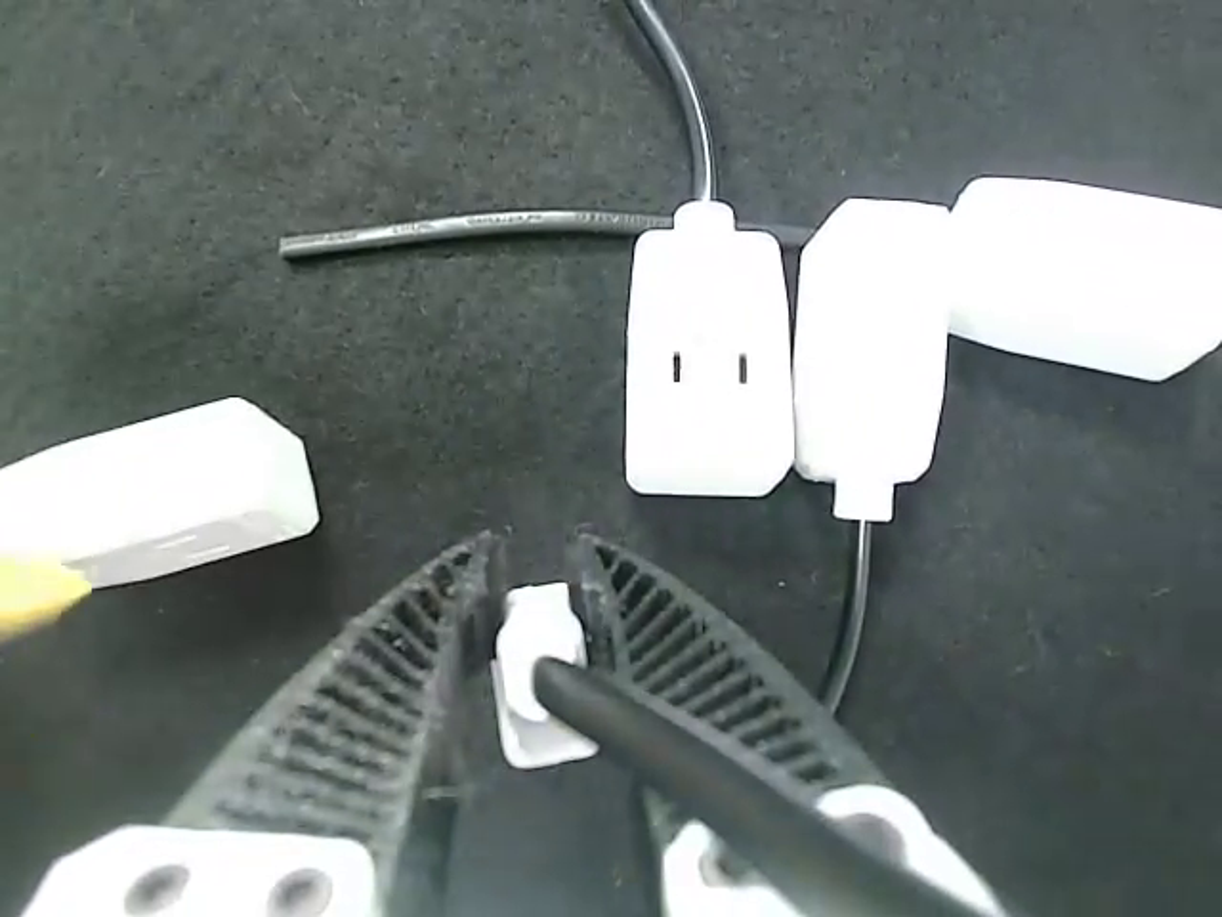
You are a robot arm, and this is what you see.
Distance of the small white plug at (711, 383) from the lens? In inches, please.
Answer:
6.1in.
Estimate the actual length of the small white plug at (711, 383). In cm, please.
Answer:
5.8cm.
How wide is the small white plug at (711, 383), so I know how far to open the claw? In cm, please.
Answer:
2.9cm.
